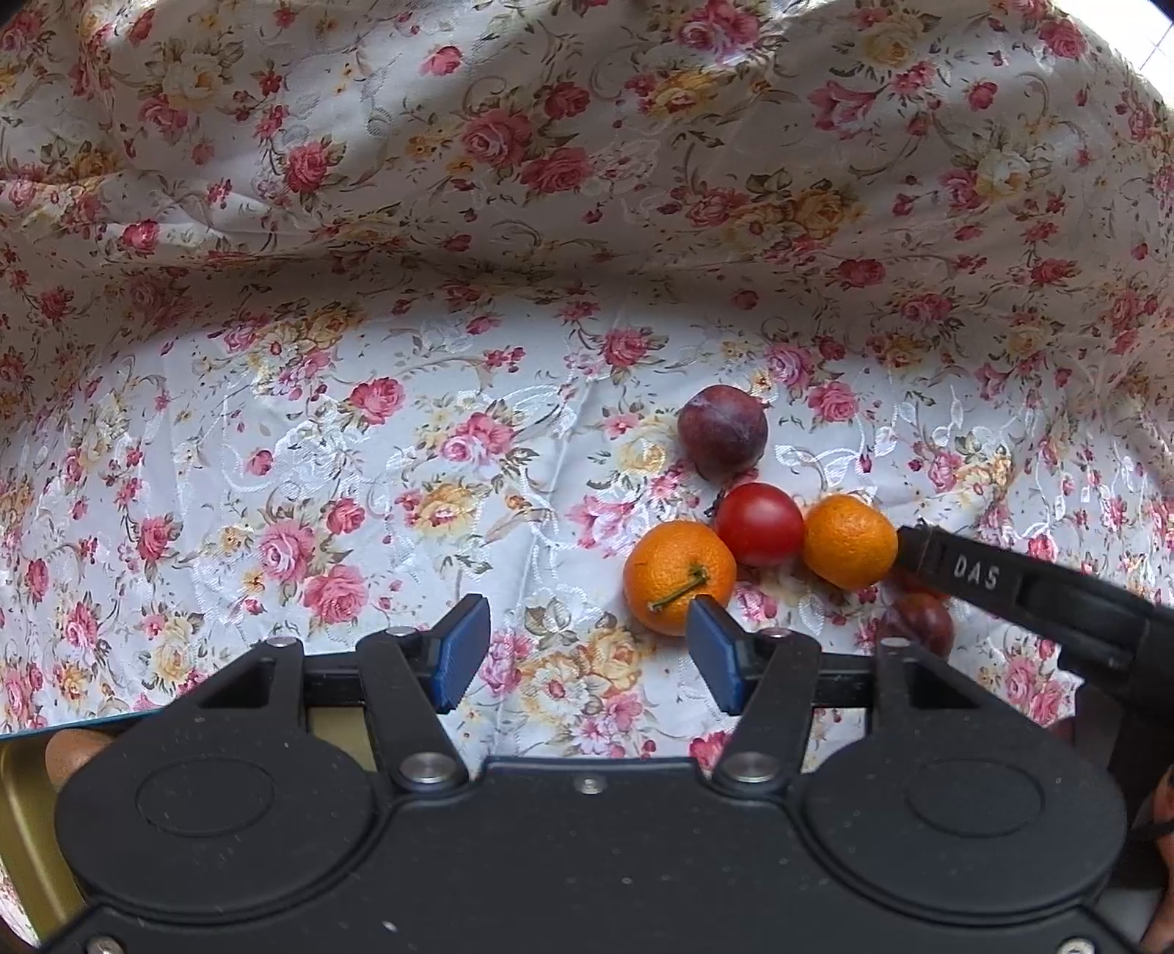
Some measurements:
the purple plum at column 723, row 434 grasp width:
40 millimeters
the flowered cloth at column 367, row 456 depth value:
229 millimeters
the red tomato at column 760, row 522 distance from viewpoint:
208 millimeters
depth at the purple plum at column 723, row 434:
217 millimeters
